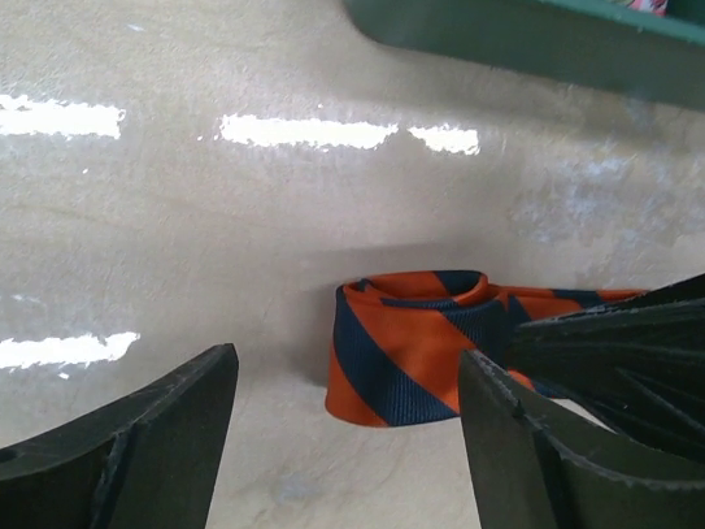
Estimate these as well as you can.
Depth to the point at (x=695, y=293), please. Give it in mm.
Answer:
136mm.
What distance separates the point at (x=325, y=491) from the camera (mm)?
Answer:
219mm.
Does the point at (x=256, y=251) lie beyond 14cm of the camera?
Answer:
Yes.
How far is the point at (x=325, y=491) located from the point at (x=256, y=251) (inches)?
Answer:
4.3in.
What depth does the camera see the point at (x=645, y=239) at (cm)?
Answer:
25.2cm.
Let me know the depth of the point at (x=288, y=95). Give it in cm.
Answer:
19.6cm.
